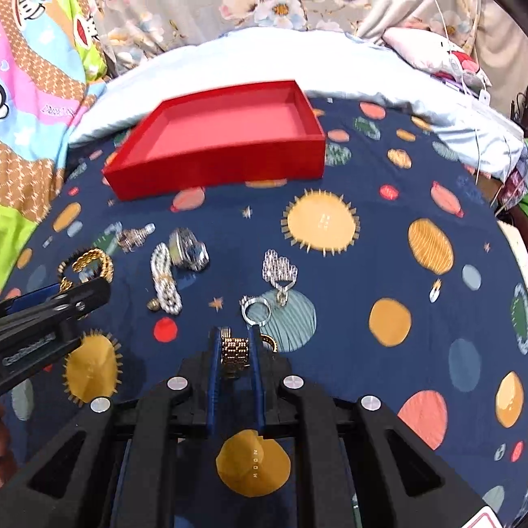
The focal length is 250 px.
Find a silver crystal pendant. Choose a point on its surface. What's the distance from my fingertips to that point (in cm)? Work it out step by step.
Where the fingertips would meet: at (237, 342), depth ≈ 12.9 cm
Silver crystal pendant: at (280, 268), depth ≈ 19.4 cm
Forward = object depth − fingertip depth = 19.4 − 12.9 = 6.5 cm
Right of the fingertips ≈ 3.3 cm
Down from the fingertips ≈ -4.0 cm
Distance = √(forward² + right² + down²) = √(6.5² + 3.3² + (-4.0)²) = 8.3 cm
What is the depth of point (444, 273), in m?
0.160
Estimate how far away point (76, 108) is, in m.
0.471
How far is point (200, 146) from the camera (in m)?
0.317
